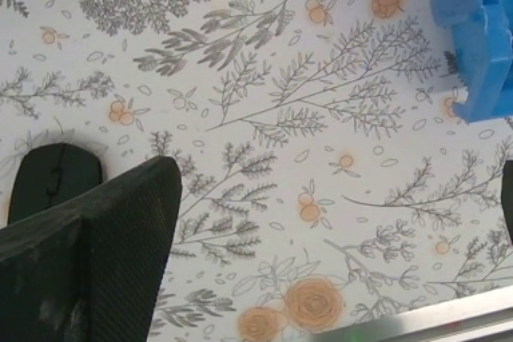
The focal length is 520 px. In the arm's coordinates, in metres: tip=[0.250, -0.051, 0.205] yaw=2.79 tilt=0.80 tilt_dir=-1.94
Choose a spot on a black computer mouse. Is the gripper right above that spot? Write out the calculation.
Black computer mouse: at (55, 173)
Spot straight below the gripper: (336, 111)
Offset right in the picture ≈ -0.179 m
Offset up in the picture ≈ -0.037 m
Picture right, in the arm's axes = (cos(yaw), sin(yaw)) = (cos(2.79), sin(2.79)) = (-0.939, 0.344)
Picture up, in the arm's axes = (-sin(yaw), cos(yaw)) = (-0.344, -0.939)
Move = offset right * picture right + offset up * picture up = -0.179 * (-0.939, 0.344) + (-0.037) * (-0.344, -0.939) = (0.181, -0.027) m
Goal = tip + move = (0.250, -0.051) + (0.181, -0.027) = (0.431, -0.078) m
Distance to move = sqrt(0.181^2 + (-0.027)^2) = 0.183 m
Lined up (within 0.02 m)? 0.183 >= 0.02, so no
